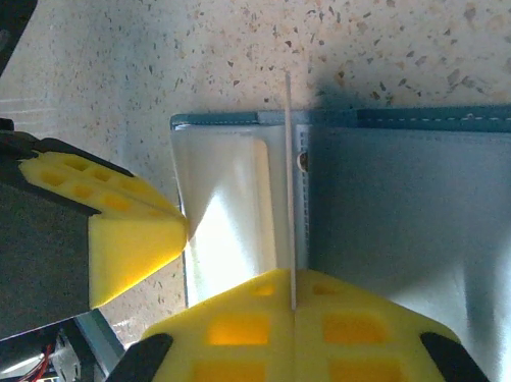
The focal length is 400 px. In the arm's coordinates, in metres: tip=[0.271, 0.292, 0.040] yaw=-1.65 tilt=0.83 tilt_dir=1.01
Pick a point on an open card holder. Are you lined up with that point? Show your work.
Open card holder: pixel (441, 199)
Where the gripper would land if lowered vertically: (357, 258)
Error right in the picture ≈ 0.023 m
Error up in the picture ≈ 0.021 m
Picture right, in the arm's axes = (cos(yaw), sin(yaw)) = (cos(-1.65), sin(-1.65)) = (-0.079, -0.997)
Picture up, in the arm's axes = (-sin(yaw), cos(yaw)) = (0.997, -0.079)
Move = error right × picture right + error up × picture up = 0.023 × (-0.079, -0.997) + 0.021 × (0.997, -0.079) = (0.019, -0.025) m
New position = tip + move = (0.271, 0.292) + (0.019, -0.025) = (0.290, 0.267) m
Length of the move = √(0.019² + (-0.025)²) = 0.031 m
Lined up (within 0.02 m)? 0.031 ≥ 0.02, so no
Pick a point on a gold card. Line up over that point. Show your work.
Gold card: pixel (264, 199)
Where the gripper would land if lowered vertically: (357, 258)
Error right in the picture ≈ -0.034 m
Error up in the picture ≈ 0.011 m
Picture right, in the arm's axes = (cos(yaw), sin(yaw)) = (cos(-1.65), sin(-1.65)) = (-0.079, -0.997)
Picture up, in the arm's axes = (-sin(yaw), cos(yaw)) = (0.997, -0.079)
Move = error right × picture right + error up × picture up = -0.034 × (-0.079, -0.997) + 0.011 × (0.997, -0.079) = (0.014, 0.033) m
New position = tip + move = (0.271, 0.292) + (0.014, 0.033) = (0.285, 0.325) m
Length of the move = √(0.014² + 0.033²) = 0.036 m
Already lined up (within 0.02 m)? 0.036 ≥ 0.02, so no
